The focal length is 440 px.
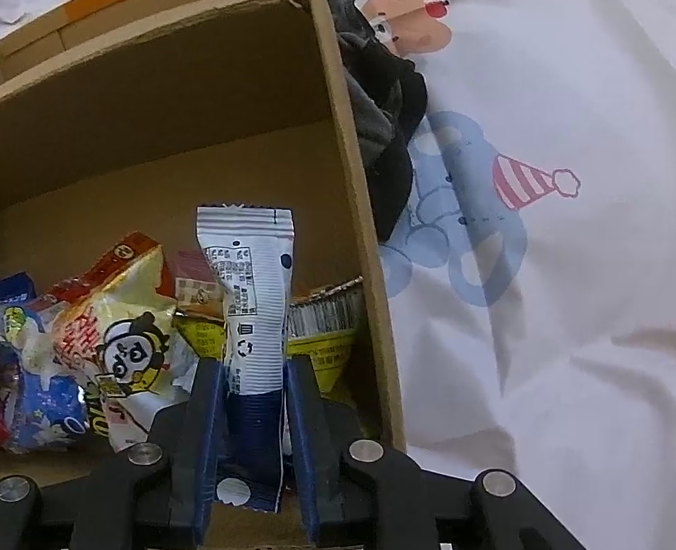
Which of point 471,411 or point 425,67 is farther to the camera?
point 425,67

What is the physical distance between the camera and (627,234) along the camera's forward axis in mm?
199

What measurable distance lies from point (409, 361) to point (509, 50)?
216mm

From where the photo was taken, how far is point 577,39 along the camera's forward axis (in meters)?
0.240

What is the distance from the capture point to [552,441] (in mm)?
178

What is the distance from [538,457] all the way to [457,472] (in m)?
0.040

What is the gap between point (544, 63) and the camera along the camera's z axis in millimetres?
245

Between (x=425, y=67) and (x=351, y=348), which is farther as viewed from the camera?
(x=425, y=67)

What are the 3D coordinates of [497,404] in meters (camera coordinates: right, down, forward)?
(0.077, 0.060, 0.192)

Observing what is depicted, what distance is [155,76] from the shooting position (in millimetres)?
159

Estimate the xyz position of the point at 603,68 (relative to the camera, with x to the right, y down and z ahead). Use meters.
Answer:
(0.183, -0.129, 0.227)

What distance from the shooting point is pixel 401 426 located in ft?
0.374

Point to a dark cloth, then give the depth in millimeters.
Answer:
(384,128), 218 millimeters

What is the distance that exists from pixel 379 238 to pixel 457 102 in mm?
107

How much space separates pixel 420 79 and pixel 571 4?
15.2 cm

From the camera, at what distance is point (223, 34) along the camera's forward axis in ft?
0.469

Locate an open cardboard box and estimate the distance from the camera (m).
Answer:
(157, 128), 0.202 m

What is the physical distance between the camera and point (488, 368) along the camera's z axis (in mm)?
200

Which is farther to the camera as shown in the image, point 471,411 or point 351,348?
point 471,411
